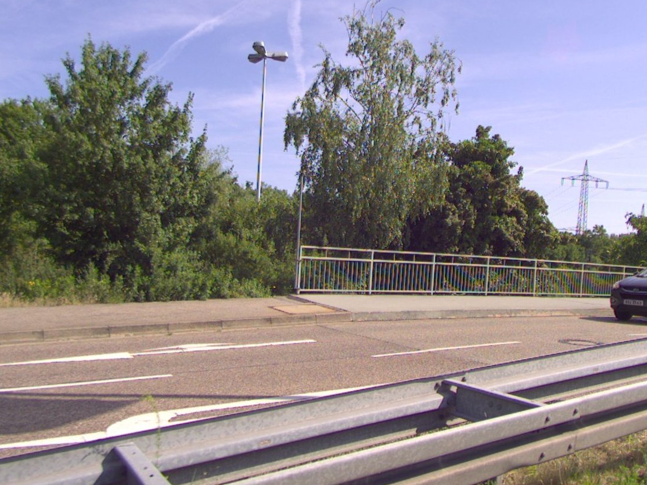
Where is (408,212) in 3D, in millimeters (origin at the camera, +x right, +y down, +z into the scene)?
(2513, -848, 17345)

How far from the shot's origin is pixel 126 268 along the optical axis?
521 inches

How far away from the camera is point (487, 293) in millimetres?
17480

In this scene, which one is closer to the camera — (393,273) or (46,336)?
(46,336)

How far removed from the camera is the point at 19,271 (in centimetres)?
1370

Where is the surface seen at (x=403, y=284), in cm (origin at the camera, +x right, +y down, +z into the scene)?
(267, 134, 1937)

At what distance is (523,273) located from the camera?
24.0 meters

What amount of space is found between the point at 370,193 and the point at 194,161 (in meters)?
4.85

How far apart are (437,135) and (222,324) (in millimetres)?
11242

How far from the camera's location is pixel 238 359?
745 centimetres

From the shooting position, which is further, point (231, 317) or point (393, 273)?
point (393, 273)

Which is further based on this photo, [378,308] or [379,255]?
[379,255]

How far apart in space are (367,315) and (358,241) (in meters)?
5.27

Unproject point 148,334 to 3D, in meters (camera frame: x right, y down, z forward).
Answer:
(-2.85, 1.46, 9.54)

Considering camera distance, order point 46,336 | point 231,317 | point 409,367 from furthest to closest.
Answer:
point 231,317
point 46,336
point 409,367

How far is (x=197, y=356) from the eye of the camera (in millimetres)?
7808

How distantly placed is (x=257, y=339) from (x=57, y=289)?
576cm

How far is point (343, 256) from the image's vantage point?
17.4m

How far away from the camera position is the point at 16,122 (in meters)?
44.6

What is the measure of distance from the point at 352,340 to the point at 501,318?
15.8ft

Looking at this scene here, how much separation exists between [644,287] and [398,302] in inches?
260

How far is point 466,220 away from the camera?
19.2m

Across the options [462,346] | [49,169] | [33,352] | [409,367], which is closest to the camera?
[409,367]
